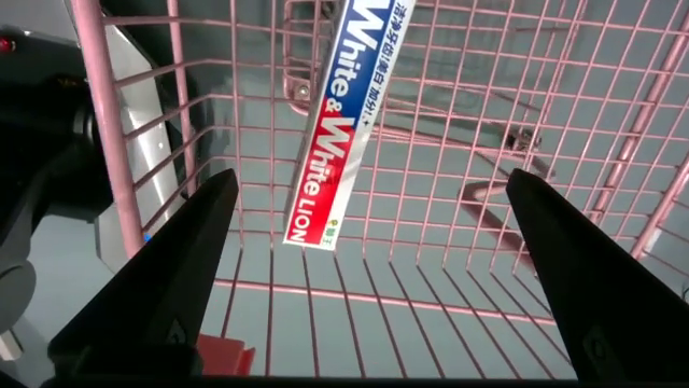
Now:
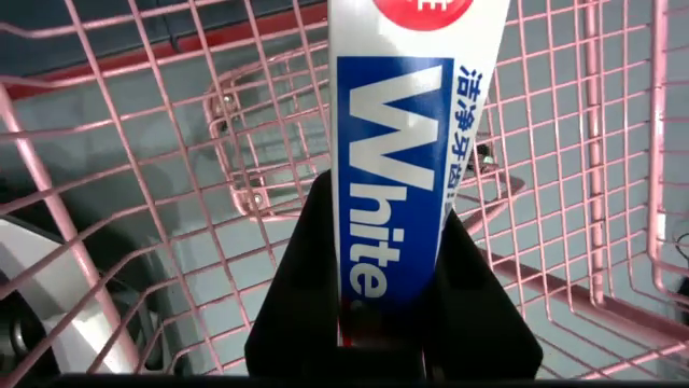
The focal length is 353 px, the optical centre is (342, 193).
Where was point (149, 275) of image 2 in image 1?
[204, 119]
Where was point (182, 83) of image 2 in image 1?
out of view
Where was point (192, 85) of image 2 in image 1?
out of view
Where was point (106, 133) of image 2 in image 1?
out of view
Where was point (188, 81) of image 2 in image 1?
out of view
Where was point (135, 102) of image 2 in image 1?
out of view
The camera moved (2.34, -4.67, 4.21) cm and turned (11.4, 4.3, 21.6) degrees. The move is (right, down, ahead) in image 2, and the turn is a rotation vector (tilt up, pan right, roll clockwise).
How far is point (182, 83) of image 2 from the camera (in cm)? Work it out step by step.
Match in image 1: out of view, so can't triangulate
Depth by eye ≈ 69.7 cm
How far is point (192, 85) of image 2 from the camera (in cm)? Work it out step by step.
Match in image 1: out of view, so can't triangulate
Depth by eye ≈ 70.6 cm
